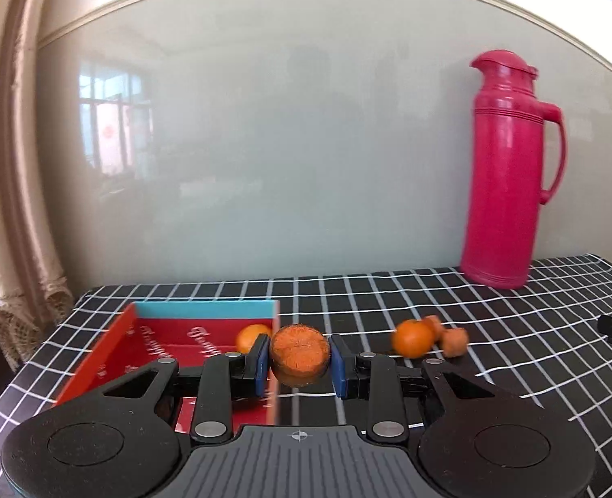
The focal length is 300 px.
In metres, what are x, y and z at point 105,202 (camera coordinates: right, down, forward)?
(-0.374, -0.093, 0.471)

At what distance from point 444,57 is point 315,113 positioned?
262 millimetres

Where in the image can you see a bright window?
[110,122]

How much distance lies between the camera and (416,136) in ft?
1.52

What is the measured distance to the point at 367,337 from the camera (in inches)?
13.30

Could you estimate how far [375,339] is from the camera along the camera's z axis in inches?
13.11

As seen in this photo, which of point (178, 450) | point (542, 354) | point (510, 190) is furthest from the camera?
point (510, 190)

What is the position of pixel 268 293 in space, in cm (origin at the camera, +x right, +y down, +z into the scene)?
(-5.6, 6.6, 44.6)

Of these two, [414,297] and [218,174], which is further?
[218,174]

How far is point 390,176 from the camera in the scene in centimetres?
48.3

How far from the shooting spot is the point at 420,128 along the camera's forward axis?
0.46m

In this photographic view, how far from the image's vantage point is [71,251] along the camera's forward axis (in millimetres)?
493

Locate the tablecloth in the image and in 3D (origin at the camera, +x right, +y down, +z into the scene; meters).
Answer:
(522, 320), at (0.303, 0.094, 0.332)

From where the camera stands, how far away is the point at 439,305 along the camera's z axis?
0.39 meters

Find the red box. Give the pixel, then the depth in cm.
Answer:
(110, 349), 23.9 cm

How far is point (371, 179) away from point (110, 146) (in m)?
0.47

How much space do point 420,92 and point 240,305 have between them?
17.20 inches

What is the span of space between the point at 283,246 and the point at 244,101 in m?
0.25

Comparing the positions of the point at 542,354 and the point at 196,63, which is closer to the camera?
the point at 542,354

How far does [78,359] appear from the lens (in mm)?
277
